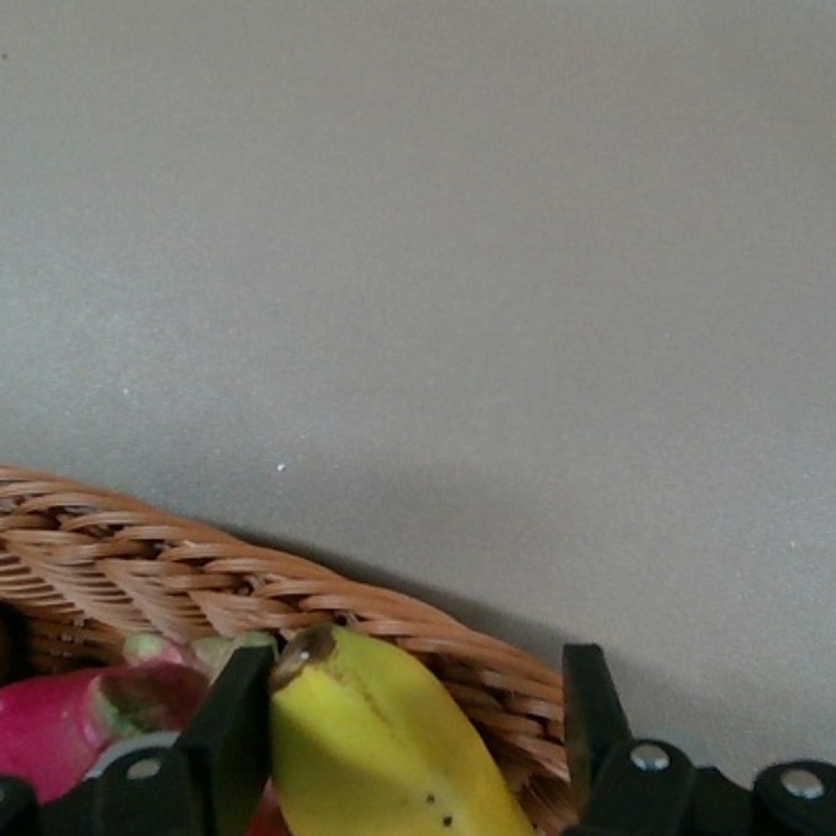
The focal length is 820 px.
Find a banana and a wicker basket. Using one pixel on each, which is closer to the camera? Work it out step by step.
Banana: at (394, 797), depth ≈ 13.8 cm
Wicker basket: at (95, 565), depth ≈ 19.3 cm
Depths: 13.8 < 19.3
Answer: banana
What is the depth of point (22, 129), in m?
0.29
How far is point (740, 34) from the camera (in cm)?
25.4
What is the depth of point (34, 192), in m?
0.28
